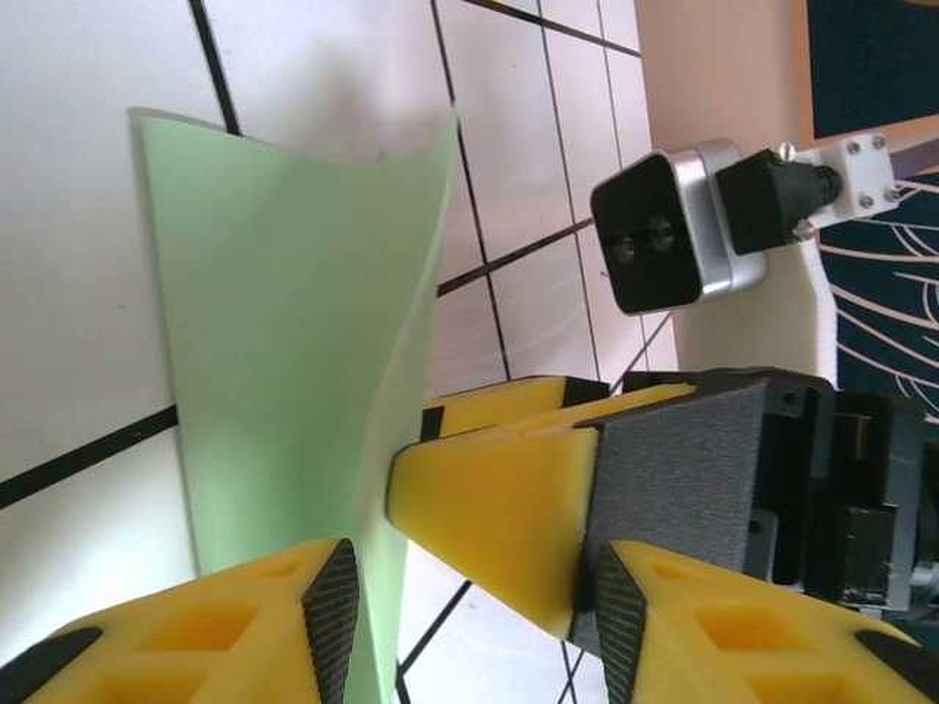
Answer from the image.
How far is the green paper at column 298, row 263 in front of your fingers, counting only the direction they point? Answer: Roughly 0.070 m ahead of the tips.
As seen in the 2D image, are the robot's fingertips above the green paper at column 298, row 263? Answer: No.
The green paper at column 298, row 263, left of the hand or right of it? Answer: The green paper at column 298, row 263? left.
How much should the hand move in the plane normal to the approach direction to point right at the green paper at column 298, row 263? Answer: Shift 0.044 m left and 0.029 m up.
